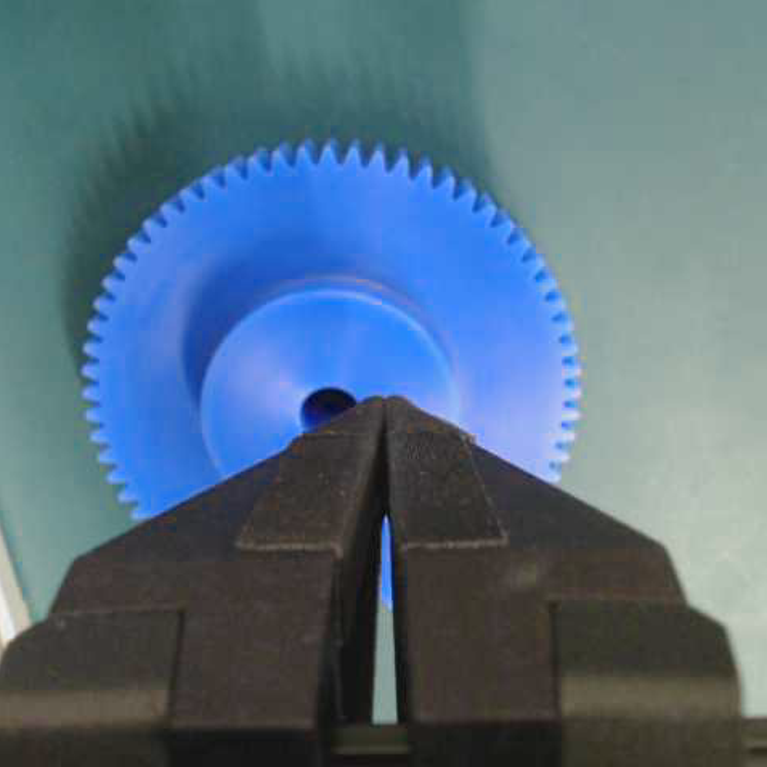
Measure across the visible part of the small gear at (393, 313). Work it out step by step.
Real size ≈ 9.9 cm
Endpoints: (86, 343), (561, 297)
Size in pixels = sqrt((561 - 86)^2 + (343 - 297)^2) = 477 px
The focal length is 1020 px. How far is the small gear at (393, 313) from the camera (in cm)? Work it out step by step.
Distance = focal length * real size / size in pixels = 1020 * 9.9 / 477 = 21.2 cm
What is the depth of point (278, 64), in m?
0.206
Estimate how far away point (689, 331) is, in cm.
22.8
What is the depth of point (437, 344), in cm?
20.6
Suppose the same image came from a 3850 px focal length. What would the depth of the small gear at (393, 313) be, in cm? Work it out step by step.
Distance = focal length * real size / size in pixels = 3850 * 9.9 / 477 = 79.9 cm
